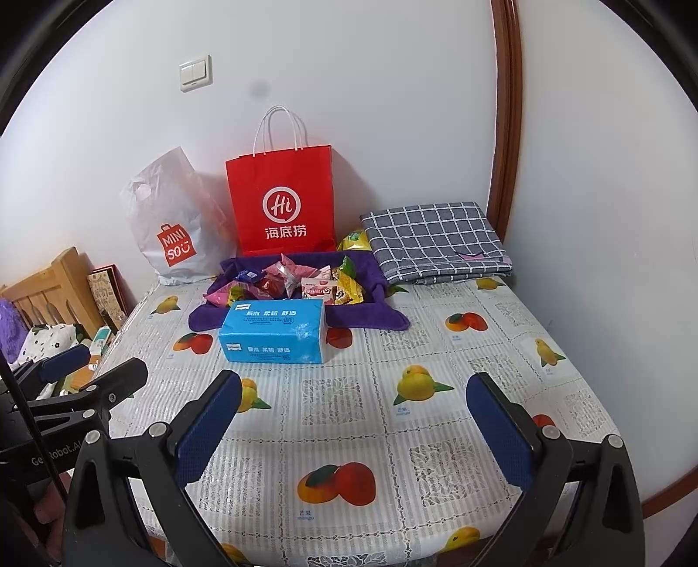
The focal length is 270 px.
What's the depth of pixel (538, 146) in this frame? 0.47 m.
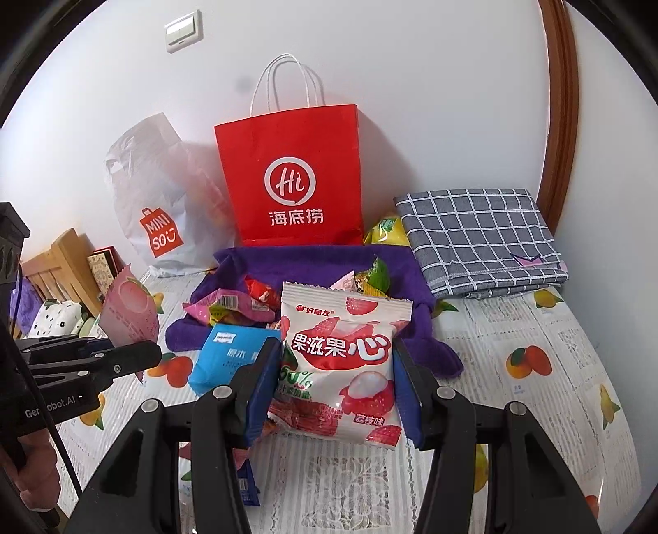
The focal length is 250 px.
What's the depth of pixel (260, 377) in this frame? 0.09 m.
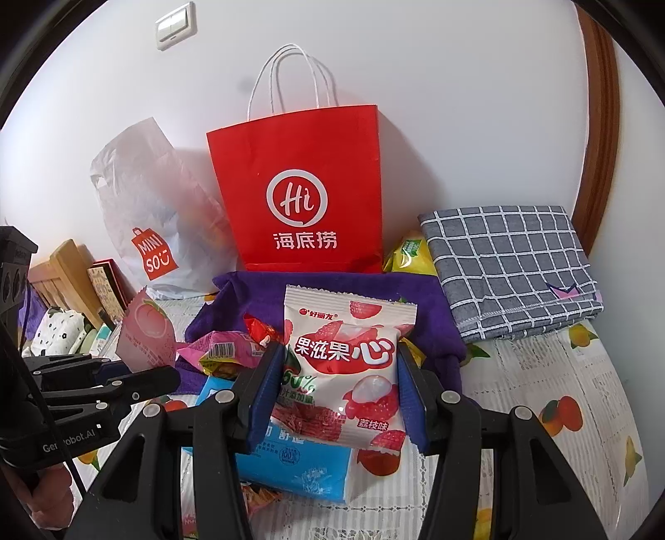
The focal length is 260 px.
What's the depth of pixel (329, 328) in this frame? 0.12 m.
